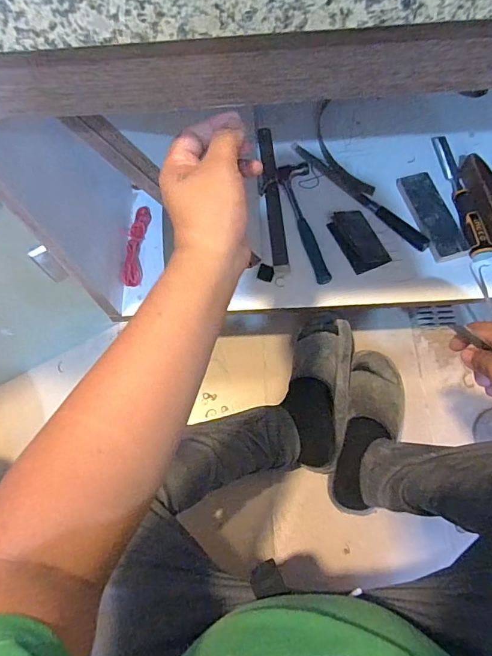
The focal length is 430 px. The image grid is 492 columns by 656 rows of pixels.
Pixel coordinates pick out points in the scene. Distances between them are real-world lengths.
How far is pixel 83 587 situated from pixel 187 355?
0.155 meters

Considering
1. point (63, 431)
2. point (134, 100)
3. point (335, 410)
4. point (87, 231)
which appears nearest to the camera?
point (63, 431)

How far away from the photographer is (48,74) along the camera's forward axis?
1.049 ft

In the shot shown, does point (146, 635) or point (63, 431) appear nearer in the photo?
point (63, 431)

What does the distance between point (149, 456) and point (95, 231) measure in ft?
1.493

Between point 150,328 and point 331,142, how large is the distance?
0.721 metres

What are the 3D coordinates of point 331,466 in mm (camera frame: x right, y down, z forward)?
(149, 240, 750)

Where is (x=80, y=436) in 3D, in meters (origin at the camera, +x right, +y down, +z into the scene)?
(-0.106, 0.070, 0.284)

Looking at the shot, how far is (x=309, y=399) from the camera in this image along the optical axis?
0.765 meters

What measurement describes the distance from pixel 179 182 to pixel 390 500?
536mm

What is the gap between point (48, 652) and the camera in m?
0.215

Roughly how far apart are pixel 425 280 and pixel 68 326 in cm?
70.7

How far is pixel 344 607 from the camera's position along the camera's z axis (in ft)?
1.167

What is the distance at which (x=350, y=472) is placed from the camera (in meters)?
0.730

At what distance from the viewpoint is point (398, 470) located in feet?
2.032

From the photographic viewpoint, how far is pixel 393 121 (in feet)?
2.843

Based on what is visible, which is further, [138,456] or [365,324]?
[365,324]

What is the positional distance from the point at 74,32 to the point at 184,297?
0.570 feet

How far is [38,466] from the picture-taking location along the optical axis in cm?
27.6

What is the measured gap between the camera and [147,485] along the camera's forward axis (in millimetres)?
302

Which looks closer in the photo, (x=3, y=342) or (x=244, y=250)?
(x=244, y=250)

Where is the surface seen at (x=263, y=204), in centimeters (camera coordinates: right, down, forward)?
(3.3, -23.3, 81.0)

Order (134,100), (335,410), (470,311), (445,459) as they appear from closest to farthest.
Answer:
(134,100)
(445,459)
(335,410)
(470,311)
